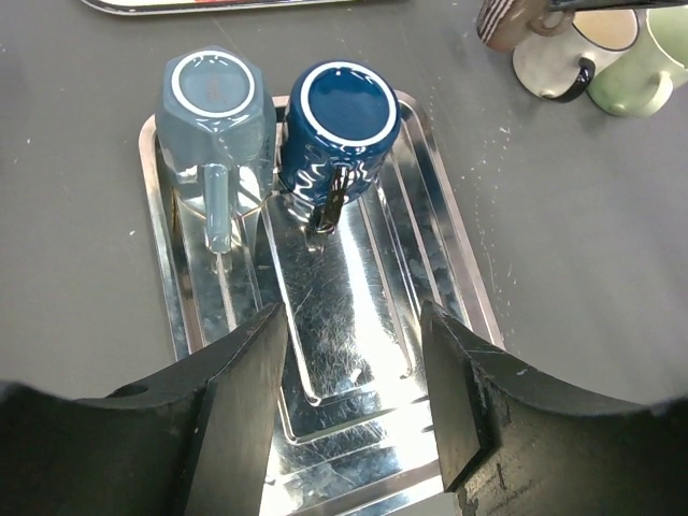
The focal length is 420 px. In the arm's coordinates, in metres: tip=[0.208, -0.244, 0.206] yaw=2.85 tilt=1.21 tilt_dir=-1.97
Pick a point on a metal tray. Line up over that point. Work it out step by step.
Metal tray: pixel (355, 452)
Going straight down, the gripper lands at: (287, 359)
Gap right in the picture ≈ 0.056 m
Gap up in the picture ≈ -0.067 m
Picture right, in the arm's axes = (cos(yaw), sin(yaw)) = (cos(2.85), sin(2.85)) = (-0.958, 0.287)
Picture up, in the arm's axes = (-sin(yaw), cos(yaw)) = (-0.287, -0.958)
Move = gap right × picture right + gap up × picture up = 0.056 × (-0.958, 0.287) + (-0.067) × (-0.287, -0.958) = (-0.034, 0.080) m
New position = tip + move = (0.208, -0.244) + (-0.034, 0.080) = (0.174, -0.164) m
Distance to move = √((-0.034)² + 0.080²) = 0.087 m
Lined up before the move (within 0.02 m)? 0.087 ≥ 0.02, so no
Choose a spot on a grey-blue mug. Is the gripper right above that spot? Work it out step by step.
Grey-blue mug: pixel (216, 117)
Going straight down, the gripper lands at: (287, 359)
Gap right in the picture ≈ -0.061 m
Gap up in the picture ≈ 0.125 m
Picture right, in the arm's axes = (cos(yaw), sin(yaw)) = (cos(2.85), sin(2.85)) = (-0.958, 0.287)
Picture up, in the arm's axes = (-sin(yaw), cos(yaw)) = (-0.287, -0.958)
Move = gap right × picture right + gap up × picture up = -0.061 × (-0.958, 0.287) + 0.125 × (-0.287, -0.958) = (0.023, -0.137) m
New position = tip + move = (0.208, -0.244) + (0.023, -0.137) = (0.231, -0.381) m
Distance to move = √(0.023² + (-0.137)²) = 0.139 m
Lined up (within 0.02 m)? 0.139 ≥ 0.02, so no
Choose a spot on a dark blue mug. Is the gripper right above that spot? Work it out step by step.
Dark blue mug: pixel (342, 117)
Going straight down, the gripper lands at: (287, 359)
Gap right in the picture ≈ 0.019 m
Gap up in the picture ≈ 0.159 m
Picture right, in the arm's axes = (cos(yaw), sin(yaw)) = (cos(2.85), sin(2.85)) = (-0.958, 0.287)
Picture up, in the arm's axes = (-sin(yaw), cos(yaw)) = (-0.287, -0.958)
Move = gap right × picture right + gap up × picture up = 0.019 × (-0.958, 0.287) + 0.159 × (-0.287, -0.958) = (-0.064, -0.147) m
New position = tip + move = (0.208, -0.244) + (-0.064, -0.147) = (0.144, -0.391) m
Distance to move = √((-0.064)² + (-0.147)²) = 0.160 m
Lined up (within 0.02 m)? 0.160 ≥ 0.02, so no
